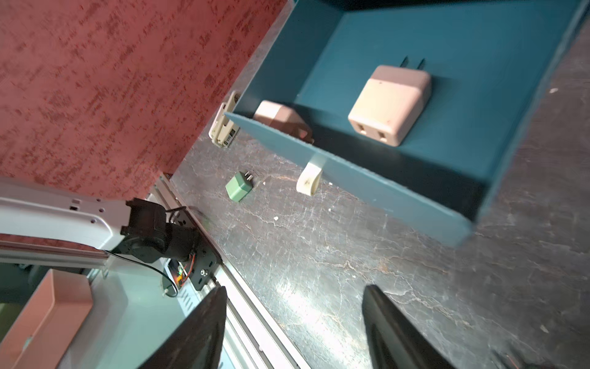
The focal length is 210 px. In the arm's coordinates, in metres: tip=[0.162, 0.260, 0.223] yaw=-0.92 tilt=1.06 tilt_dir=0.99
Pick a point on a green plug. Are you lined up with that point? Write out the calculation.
Green plug: pixel (238, 186)
Going straight down, the gripper lands at: (378, 302)
Offset right in the image ≈ -0.227 m
Offset up in the image ≈ 0.189 m
Image right, in the arm's axes = (cos(yaw), sin(yaw)) = (cos(-0.92), sin(-0.92)) = (0.606, -0.796)
Image up, in the arm's axes = (-sin(yaw), cos(yaw)) = (0.796, 0.606)
Move = offset right × image right + offset up × image up = -0.227 × (0.606, -0.796) + 0.189 × (0.796, 0.606) = (0.013, 0.295) m
New position = tip + move = (0.162, 0.260) + (0.013, 0.295) = (0.175, 0.555) m
Distance to move = √(0.013² + 0.295²) = 0.295 m
Lined up (within 0.02 m)? 0.295 ≥ 0.02, so no
